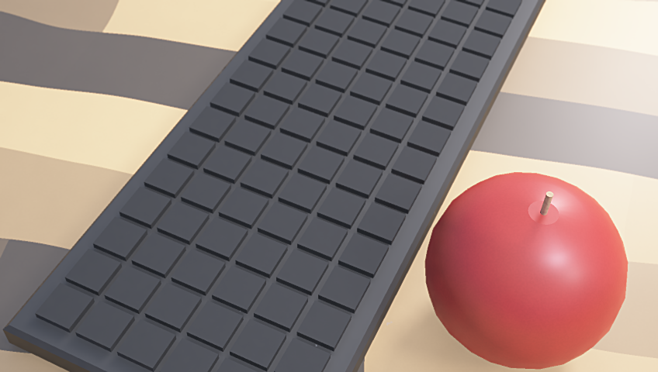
Question: Estimate the camera's range to the point at column 365, row 184. Measure in m. Leave out the unit.
Answer: 0.384

Question: Who's farther from the camera here, the keyboard at pixel column 284, row 194 or the point at column 50, row 17?
Answer: point at column 50, row 17

Question: the camera and the point at column 570, row 305 more than 0.2 meters apart? Answer yes or no.
Answer: yes

Question: Give the 3D distance separating the keyboard at pixel column 284, row 194 and the point at column 50, row 17. Measure in m. Leave out the unit.
Answer: 0.195

Question: From the camera's point of view, is the point at column 338, row 112 or the point at column 152, row 322 farther away?
Answer: point at column 338, row 112

Question: The point at column 271, row 153 — depth? Measure in m. Leave out the unit.
Answer: 0.394

Question: In three-dimensional space, how far apart are the point at column 271, row 153 and the point at column 570, row 305? Measure in m. Leave out the unit.
Answer: 0.157

